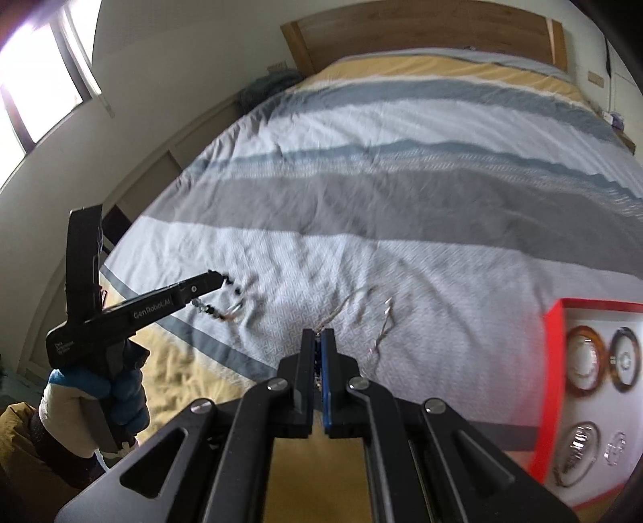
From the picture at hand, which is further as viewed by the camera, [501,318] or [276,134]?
[276,134]

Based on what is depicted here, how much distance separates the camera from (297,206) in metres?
0.39

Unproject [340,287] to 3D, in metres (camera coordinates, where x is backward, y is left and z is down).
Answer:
(-0.263, -0.024, 0.018)

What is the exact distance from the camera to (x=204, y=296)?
323 mm

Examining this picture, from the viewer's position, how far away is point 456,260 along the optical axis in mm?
235

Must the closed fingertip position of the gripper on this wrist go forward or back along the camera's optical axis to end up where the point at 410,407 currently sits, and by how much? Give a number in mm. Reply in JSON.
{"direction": "back", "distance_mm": 58}

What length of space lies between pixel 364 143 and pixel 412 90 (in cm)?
45.0

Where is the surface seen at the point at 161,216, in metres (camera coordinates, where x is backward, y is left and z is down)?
(-0.531, 0.403, -0.140)

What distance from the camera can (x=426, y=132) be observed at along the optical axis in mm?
413

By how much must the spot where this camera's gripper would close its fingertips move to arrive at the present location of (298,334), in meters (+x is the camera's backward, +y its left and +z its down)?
(-0.119, 0.021, 0.029)

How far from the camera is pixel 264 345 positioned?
25.4cm

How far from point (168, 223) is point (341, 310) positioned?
0.47m

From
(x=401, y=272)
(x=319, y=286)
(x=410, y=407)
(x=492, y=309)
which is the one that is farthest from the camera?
(x=319, y=286)

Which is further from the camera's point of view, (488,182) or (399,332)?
(488,182)

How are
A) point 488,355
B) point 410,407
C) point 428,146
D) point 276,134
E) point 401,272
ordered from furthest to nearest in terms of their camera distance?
1. point 276,134
2. point 428,146
3. point 401,272
4. point 488,355
5. point 410,407

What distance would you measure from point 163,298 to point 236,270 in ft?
0.64

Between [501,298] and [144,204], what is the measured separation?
1500mm

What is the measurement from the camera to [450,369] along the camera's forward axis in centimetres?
17.7

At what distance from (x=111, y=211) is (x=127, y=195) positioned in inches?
4.93

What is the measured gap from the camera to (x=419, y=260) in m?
0.25

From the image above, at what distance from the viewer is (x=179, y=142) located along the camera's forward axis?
1.16 m

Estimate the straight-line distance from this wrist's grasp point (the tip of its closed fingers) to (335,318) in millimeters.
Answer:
117

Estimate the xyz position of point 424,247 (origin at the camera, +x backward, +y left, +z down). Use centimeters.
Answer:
(-26.0, -12.0, -2.7)

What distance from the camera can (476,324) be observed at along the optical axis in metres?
0.19

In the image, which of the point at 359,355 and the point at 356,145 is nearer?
the point at 359,355

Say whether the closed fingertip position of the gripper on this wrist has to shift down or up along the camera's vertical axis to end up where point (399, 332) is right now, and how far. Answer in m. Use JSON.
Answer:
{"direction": "down", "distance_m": 0.020}

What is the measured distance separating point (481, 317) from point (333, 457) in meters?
0.18
